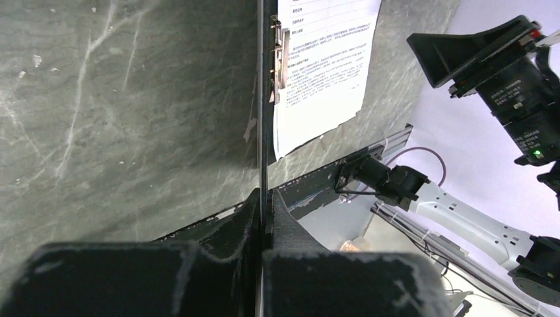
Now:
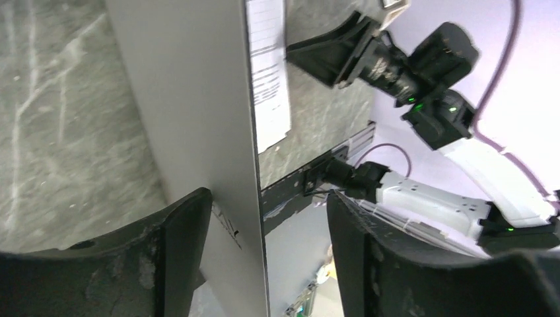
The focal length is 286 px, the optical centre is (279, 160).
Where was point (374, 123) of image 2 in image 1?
[411, 127]
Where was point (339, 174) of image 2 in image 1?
[373, 174]
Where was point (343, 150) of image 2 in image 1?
[378, 149]
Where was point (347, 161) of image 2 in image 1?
[380, 161]
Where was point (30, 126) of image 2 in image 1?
[97, 67]
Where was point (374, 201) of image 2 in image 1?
[407, 207]
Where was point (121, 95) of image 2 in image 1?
[191, 50]
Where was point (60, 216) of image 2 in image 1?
[108, 172]
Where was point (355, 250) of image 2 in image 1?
on the gripper
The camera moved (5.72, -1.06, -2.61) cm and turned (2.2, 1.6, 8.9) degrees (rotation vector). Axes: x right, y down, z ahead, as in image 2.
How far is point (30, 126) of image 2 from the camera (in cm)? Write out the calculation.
In image 1: (97, 67)
Lens distortion: small
Corrected for the turn = (97, 67) rotated by (-2.2, -1.6, -8.9) degrees = (76, 107)
Parallax in x = 76 - 30 = 46 px
Pixels from centre = 76 - 279 = -203 px
Depth = (focal length * move right - pixels from centre * move ahead) / parallax = (286 * 5.72 - (-203) * (-2.61)) / 46 = (1635.92 - 529.83) / 46 = 1106.09 / 46 = 24.0 cm
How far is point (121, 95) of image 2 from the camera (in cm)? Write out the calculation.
In image 1: (191, 50)
Lens distortion: small
Corrected for the turn = (191, 50) rotated by (-2.2, -1.6, -8.9) degrees = (168, 77)
Parallax in x = 168 - 121 = 47 px
Pixels from centre = 168 - 279 = -111 px
Depth = (focal length * move right - pixels from centre * move ahead) / parallax = (286 * 5.72 - (-111) * (-2.61)) / 47 = (1635.92 - 289.71) / 47 = 1346.21 / 47 = 28.6 cm
